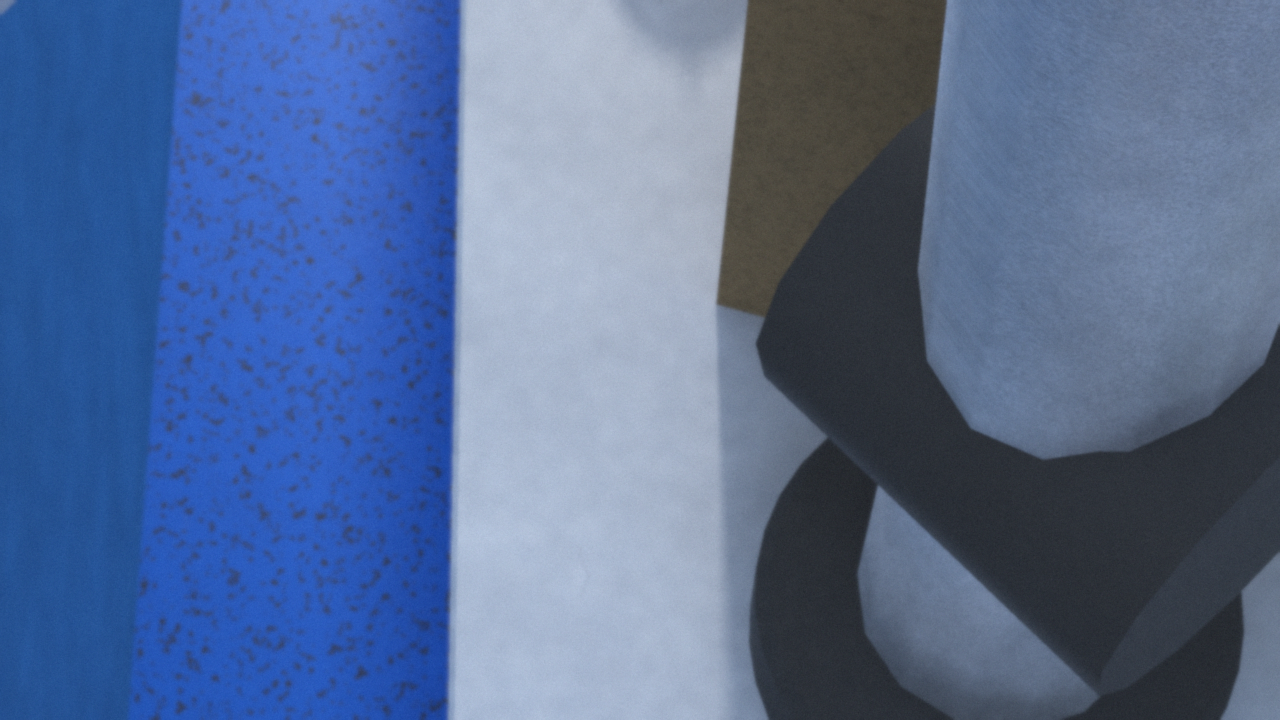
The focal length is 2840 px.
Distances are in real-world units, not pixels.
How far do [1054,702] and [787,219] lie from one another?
6.47 inches

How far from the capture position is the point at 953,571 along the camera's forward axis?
0.724 meters

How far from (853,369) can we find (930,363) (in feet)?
0.074

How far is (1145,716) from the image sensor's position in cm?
79.7

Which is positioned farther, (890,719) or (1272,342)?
(890,719)

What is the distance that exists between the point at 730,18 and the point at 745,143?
146 mm

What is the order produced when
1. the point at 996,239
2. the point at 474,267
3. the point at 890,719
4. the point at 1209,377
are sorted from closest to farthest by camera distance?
the point at 996,239, the point at 1209,377, the point at 890,719, the point at 474,267

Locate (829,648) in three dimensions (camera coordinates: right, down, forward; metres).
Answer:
(0.054, 0.082, 0.805)

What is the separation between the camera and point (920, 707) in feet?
2.614

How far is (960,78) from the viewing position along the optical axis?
21.43 inches

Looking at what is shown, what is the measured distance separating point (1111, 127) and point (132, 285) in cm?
113.6

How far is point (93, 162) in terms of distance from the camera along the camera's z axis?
1.448 meters

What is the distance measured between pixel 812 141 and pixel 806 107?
0.016 metres

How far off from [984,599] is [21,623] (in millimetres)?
638

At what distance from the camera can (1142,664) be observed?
693 mm

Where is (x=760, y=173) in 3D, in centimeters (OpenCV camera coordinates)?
(3.5, -5.4, 82.5)

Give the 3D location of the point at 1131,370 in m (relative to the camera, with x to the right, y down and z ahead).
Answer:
(0.103, 0.002, 0.598)

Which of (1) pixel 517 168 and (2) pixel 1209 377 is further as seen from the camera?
(1) pixel 517 168

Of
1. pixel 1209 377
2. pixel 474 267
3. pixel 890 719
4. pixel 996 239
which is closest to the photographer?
pixel 996 239

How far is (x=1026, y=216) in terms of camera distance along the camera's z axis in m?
0.555

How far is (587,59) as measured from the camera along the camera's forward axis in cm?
94.1

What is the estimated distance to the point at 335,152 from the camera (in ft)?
5.731
